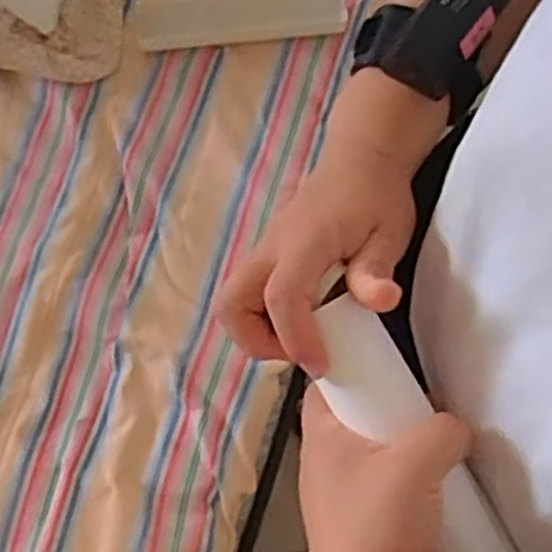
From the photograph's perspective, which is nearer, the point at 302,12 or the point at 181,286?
the point at 181,286

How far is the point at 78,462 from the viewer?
32.98 inches

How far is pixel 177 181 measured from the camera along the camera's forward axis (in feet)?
3.13

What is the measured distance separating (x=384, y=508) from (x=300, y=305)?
0.304ft

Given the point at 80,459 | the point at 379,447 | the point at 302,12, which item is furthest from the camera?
the point at 302,12

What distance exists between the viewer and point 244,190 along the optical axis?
92.3 centimetres

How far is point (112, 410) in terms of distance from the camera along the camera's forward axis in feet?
2.84

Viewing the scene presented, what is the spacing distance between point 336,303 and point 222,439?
50.3 centimetres

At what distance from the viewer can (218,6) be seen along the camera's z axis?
0.99m

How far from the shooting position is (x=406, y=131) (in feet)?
1.40

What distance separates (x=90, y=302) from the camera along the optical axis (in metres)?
0.90

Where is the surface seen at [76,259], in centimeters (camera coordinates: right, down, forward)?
(-22.7, -1.9, 91.1)

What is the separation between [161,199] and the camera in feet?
3.09

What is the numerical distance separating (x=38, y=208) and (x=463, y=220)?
0.67 meters

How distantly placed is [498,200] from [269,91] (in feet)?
2.24

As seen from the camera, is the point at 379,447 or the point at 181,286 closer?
the point at 379,447

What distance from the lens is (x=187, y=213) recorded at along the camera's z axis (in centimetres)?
92.9

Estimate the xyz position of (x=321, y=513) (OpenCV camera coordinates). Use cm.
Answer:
(1.9, 10.3, 35.6)

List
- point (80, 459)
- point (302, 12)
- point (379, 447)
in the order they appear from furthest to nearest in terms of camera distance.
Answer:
point (302, 12), point (80, 459), point (379, 447)

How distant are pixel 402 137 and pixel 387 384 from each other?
0.428 ft

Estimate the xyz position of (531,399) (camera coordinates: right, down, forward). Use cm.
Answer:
(10.5, 5.1, 34.6)

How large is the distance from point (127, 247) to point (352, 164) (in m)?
0.56
